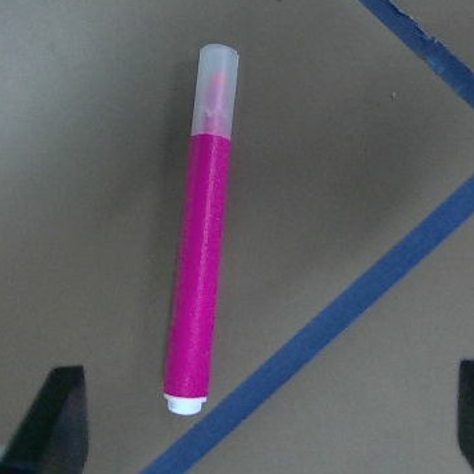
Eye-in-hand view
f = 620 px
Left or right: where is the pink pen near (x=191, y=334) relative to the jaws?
Left
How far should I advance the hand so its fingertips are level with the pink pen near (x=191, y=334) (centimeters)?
Approximately 5.4 cm
